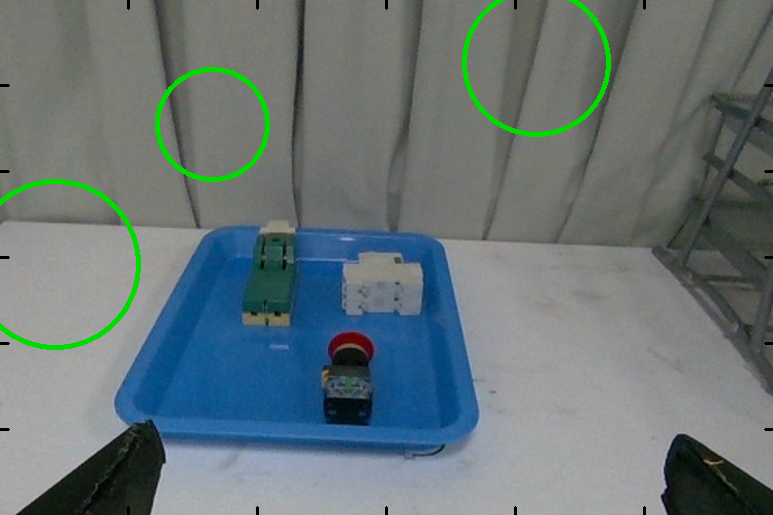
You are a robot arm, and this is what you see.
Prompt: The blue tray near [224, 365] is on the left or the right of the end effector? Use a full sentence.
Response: Aligning the TCP with the blue tray near [224, 365] requires a shift to the left.

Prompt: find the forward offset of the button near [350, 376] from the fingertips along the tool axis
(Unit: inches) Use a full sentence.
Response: Moving straight along its axis, the tool tip reaches the level of the button near [350, 376] after 12.0 inches.

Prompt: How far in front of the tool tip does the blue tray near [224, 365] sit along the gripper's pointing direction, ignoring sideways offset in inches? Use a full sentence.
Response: Along the tool axis, the blue tray near [224, 365] sits beyond the tool tip by 14.1 inches.

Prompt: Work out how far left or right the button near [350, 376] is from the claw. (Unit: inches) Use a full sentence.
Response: The left/right displacement of the button near [350, 376] relative to the tool tip is 0.2 inches left.

